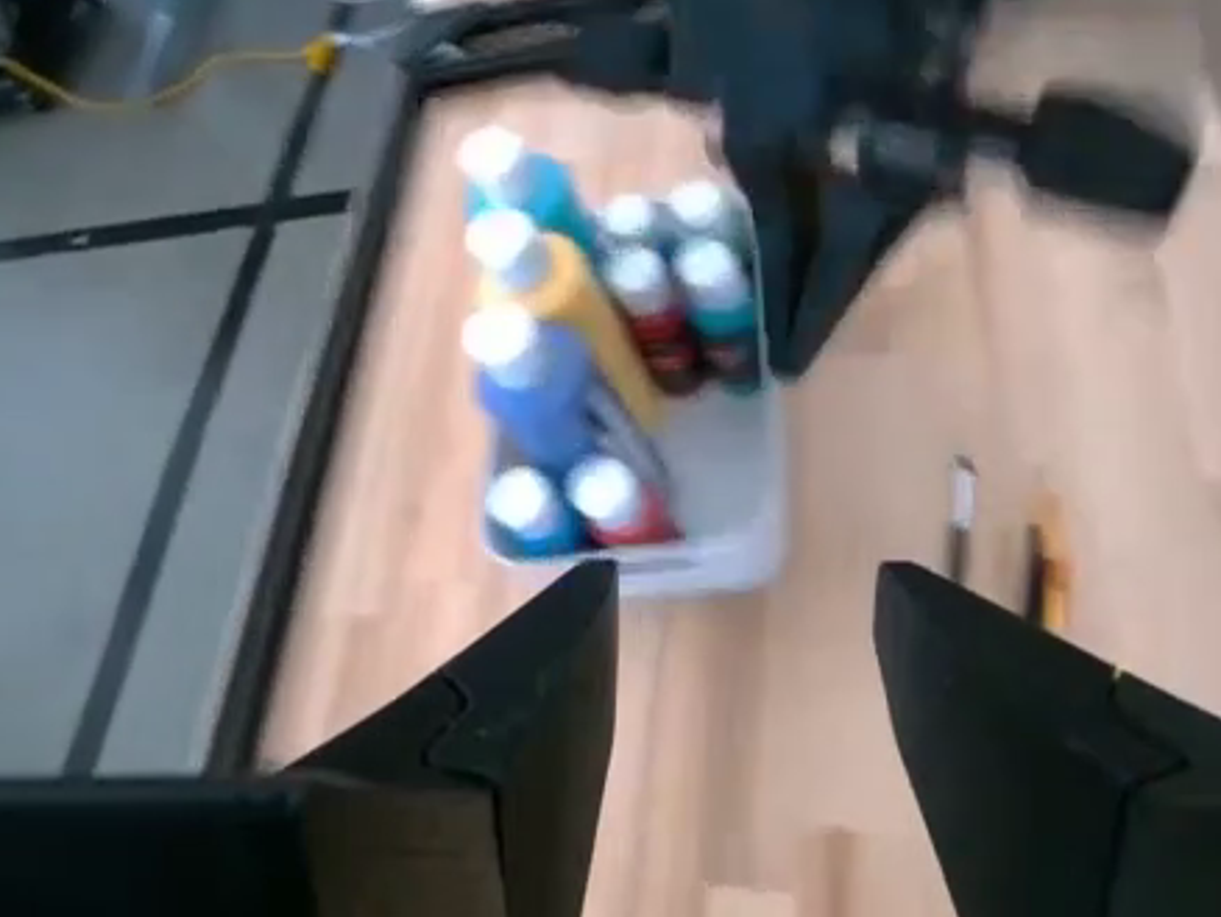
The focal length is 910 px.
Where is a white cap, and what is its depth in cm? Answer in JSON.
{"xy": [505, 243], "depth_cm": 37.4}
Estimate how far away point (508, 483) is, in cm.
39.6
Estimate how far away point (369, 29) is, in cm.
227.5
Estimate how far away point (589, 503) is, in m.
0.38
